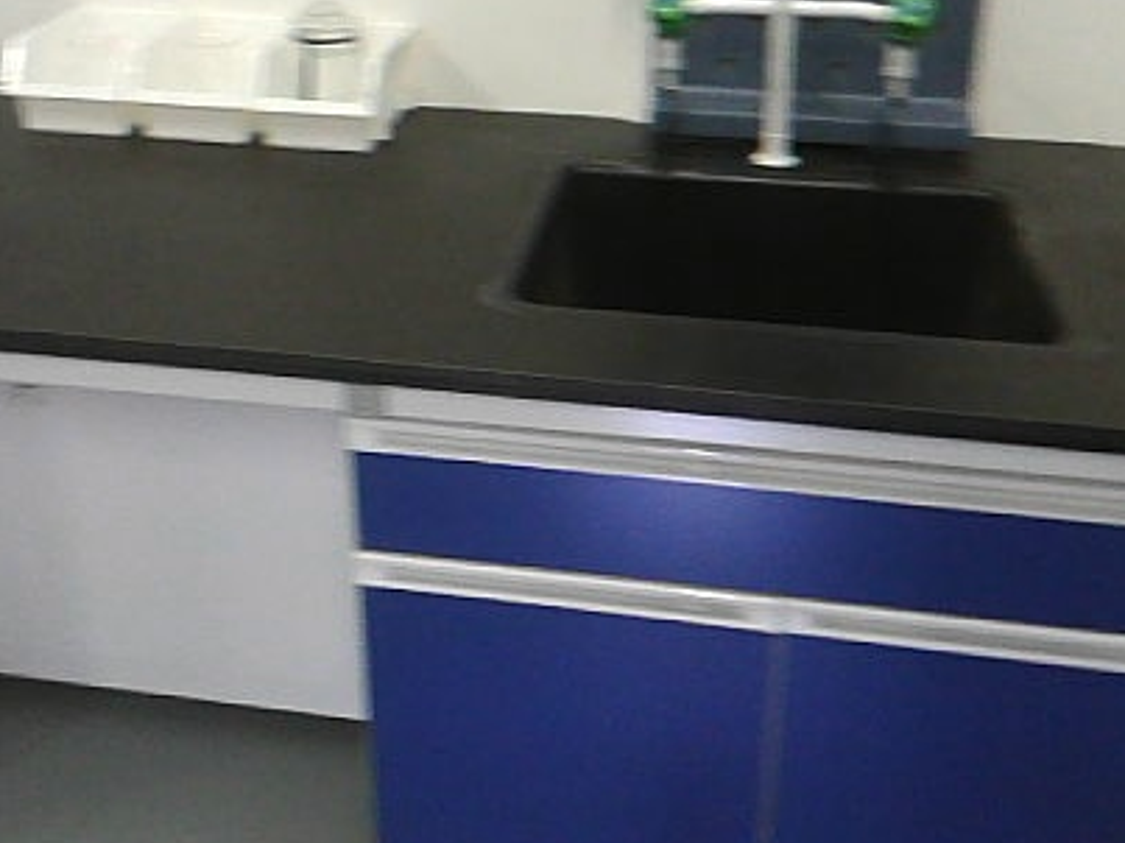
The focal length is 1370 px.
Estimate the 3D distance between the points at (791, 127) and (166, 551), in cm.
94.7
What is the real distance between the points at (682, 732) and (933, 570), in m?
0.29
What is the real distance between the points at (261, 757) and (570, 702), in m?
0.68
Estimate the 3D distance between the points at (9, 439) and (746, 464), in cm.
98.8
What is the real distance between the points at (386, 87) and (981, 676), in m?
1.05
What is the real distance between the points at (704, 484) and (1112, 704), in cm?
43.8
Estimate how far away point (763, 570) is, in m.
1.24
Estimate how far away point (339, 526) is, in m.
1.28
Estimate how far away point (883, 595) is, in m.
1.24
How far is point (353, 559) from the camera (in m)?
1.29
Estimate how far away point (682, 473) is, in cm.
120.7
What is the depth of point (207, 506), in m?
1.72
